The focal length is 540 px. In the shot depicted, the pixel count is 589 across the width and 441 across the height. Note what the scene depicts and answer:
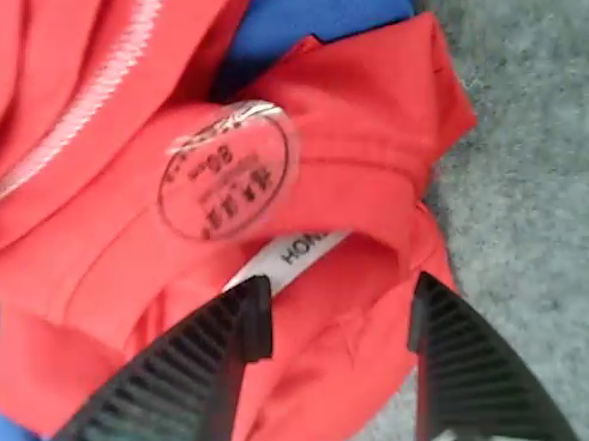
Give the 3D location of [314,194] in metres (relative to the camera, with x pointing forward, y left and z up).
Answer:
(0.148, -0.006, 0.007)

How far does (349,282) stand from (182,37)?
0.255 ft

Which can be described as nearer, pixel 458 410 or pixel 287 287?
pixel 458 410

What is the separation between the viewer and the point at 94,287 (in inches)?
6.10

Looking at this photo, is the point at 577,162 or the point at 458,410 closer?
the point at 458,410

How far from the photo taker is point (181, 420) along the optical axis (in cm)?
8.7

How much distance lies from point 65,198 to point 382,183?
87 millimetres

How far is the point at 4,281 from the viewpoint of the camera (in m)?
0.154

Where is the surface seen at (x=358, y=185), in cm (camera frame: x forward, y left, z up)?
(14.8, -1.7, 1.0)

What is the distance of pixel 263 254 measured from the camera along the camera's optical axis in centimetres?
15.1

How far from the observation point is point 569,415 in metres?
0.191

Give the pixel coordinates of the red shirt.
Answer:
(330, 155)

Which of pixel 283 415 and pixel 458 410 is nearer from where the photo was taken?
pixel 458 410

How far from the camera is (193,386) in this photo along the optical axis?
0.095m

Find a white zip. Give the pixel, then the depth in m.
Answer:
[103, 72], 0.134 m

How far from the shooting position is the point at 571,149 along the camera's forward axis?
0.158 meters

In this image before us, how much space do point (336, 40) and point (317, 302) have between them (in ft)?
0.232

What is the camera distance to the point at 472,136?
0.539ft
